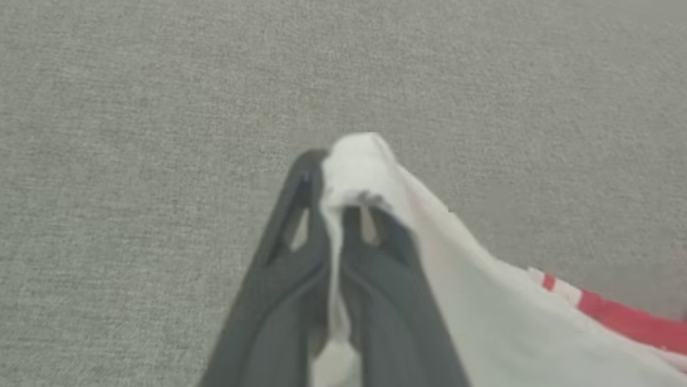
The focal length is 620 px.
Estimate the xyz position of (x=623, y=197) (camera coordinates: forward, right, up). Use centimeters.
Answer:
(28.1, 12.9, -0.2)

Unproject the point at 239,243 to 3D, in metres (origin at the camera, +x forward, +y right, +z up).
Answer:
(0.230, -0.038, -0.017)

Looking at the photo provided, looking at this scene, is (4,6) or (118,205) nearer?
(118,205)

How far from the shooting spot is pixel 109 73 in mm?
271

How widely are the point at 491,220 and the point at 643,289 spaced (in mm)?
67

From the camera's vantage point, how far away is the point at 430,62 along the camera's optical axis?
1.049 ft

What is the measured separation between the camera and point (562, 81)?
1.083ft

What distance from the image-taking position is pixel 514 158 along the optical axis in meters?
0.283

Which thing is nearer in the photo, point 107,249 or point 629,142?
point 107,249

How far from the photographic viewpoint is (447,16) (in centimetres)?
35.8

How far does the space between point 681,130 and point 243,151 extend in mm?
234

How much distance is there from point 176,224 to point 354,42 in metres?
0.144

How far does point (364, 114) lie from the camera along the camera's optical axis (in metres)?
0.284

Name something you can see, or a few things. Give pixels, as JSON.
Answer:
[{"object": "white sleeve", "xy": [519, 367]}]

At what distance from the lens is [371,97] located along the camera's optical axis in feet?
0.956

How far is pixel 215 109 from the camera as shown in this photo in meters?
0.268

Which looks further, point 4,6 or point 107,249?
point 4,6

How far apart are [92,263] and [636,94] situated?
0.288 metres
